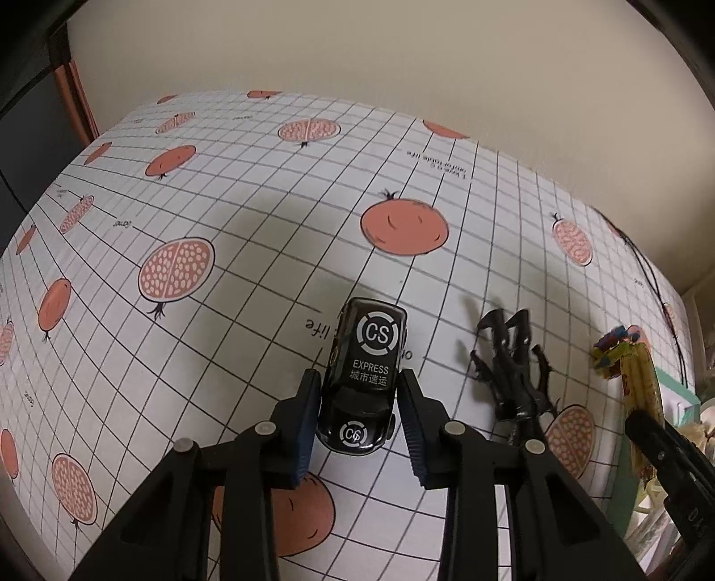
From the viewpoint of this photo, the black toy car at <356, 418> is 98 millimetres away.
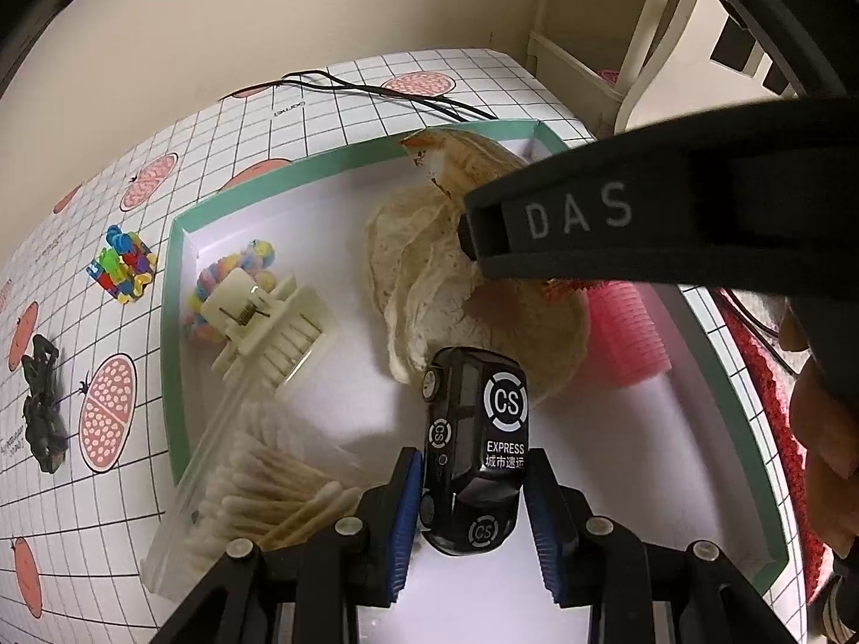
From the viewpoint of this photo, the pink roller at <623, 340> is 144 millimetres away.
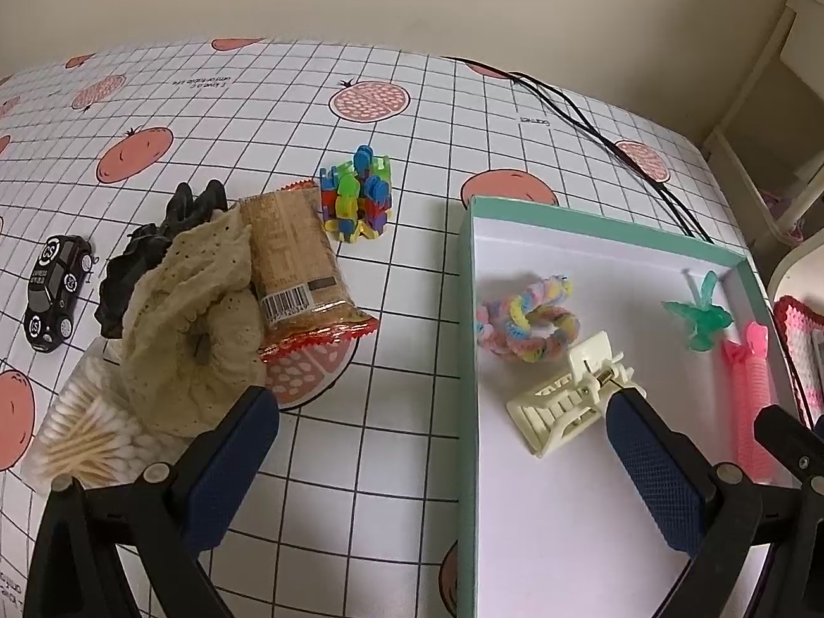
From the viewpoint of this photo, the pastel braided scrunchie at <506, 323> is 168 millimetres away.
